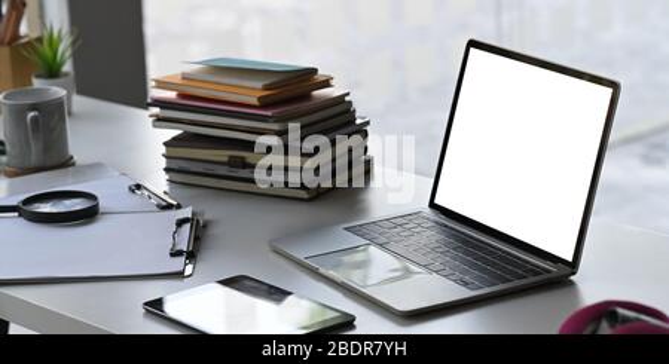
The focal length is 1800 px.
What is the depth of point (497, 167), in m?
1.83
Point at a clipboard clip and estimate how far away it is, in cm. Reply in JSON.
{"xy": [155, 196], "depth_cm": 199.2}
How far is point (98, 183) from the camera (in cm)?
204.6
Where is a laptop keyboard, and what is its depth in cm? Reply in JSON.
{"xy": [446, 251], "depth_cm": 180.2}
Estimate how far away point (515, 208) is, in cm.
180.3
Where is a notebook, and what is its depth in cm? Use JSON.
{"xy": [260, 190], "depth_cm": 201.4}
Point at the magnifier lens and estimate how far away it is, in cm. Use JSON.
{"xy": [60, 207], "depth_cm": 194.2}
